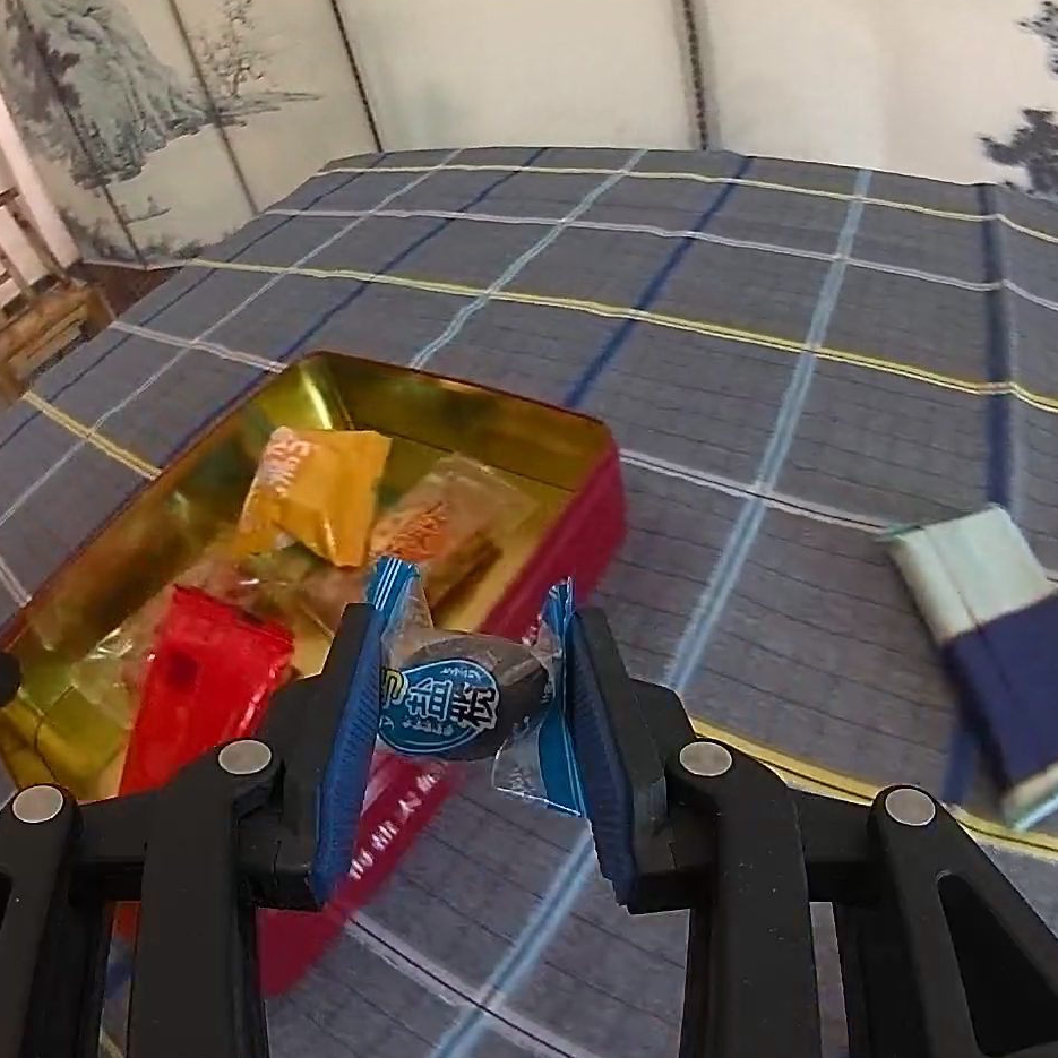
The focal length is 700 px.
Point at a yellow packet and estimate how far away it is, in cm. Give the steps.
Position in the image: (316, 491)
Edge pixels: (252, 482), (377, 508)
Apparent span = √((377 - 252)² + (508 - 482)²) = 128 px
Actual span ≈ 5.2 cm
Depth = focal length · actual span / apparent span = 700 · 5.2 / 128 = 28.4 cm
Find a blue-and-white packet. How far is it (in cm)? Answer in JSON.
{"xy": [1023, 652], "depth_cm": 17.0}
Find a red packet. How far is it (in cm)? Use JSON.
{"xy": [197, 674], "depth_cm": 21.4}
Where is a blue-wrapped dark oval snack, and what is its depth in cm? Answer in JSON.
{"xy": [457, 697], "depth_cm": 10.7}
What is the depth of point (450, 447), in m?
0.331
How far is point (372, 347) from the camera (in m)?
0.430
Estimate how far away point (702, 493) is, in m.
0.281
